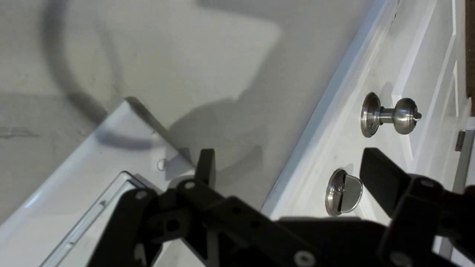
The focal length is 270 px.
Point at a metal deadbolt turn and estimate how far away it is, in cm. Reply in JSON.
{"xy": [343, 193], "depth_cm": 34.8}
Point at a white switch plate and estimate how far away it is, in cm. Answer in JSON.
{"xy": [93, 174], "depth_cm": 13.1}
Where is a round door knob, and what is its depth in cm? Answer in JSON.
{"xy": [405, 115], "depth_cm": 37.0}
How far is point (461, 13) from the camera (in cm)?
98.3
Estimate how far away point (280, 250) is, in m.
0.072
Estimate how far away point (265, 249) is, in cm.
7.4
